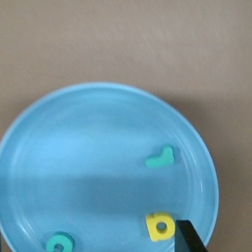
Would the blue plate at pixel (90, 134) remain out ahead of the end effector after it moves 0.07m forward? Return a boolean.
true
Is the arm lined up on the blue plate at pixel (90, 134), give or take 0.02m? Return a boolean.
false
